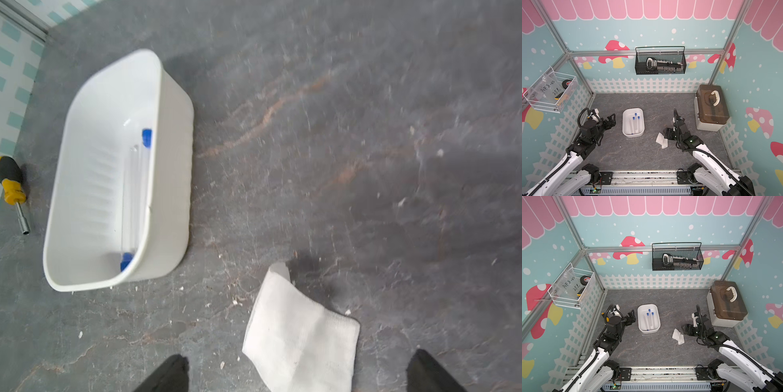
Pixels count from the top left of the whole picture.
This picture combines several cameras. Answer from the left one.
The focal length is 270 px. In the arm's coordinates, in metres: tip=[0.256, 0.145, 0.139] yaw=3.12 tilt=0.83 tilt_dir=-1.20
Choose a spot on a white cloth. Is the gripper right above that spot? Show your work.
White cloth: at (306, 343)
Going straight down, the gripper lands at: (359, 339)
Offset right in the image ≈ -0.041 m
Offset up in the image ≈ -0.004 m
Image right, in the arm's axes = (cos(yaw), sin(yaw)) = (cos(3.12), sin(3.12)) = (-1.000, 0.022)
Image up, in the arm's axes = (-sin(yaw), cos(yaw)) = (-0.022, -1.000)
Move = offset right × image right + offset up × image up = -0.041 × (-1.000, 0.022) + (-0.004) × (-0.022, -1.000) = (0.041, 0.003) m
Target = tip + move = (0.256, 0.145) + (0.041, 0.003) = (0.297, 0.148) m
Distance to move = √(0.041² + 0.003²) = 0.041 m
Lined up (within 0.02 m)? 0.041 ≥ 0.02, so no
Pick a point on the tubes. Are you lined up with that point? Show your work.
Tubes: at (135, 186)
Going straight down, the gripper lands at: (359, 339)
Offset right in the image ≈ -0.285 m
Offset up in the image ≈ 0.167 m
Image right, in the arm's axes = (cos(yaw), sin(yaw)) = (cos(3.12), sin(3.12)) = (-1.000, 0.022)
Image up, in the arm's axes = (-sin(yaw), cos(yaw)) = (-0.022, -1.000)
Move = offset right × image right + offset up × image up = -0.285 × (-1.000, 0.022) + 0.167 × (-0.022, -1.000) = (0.281, -0.173) m
Target = tip + move = (0.256, 0.145) + (0.281, -0.173) = (0.537, -0.028) m
Distance to move = √(0.281² + (-0.173)²) = 0.330 m
Lined up (within 0.02 m)? 0.330 ≥ 0.02, so no
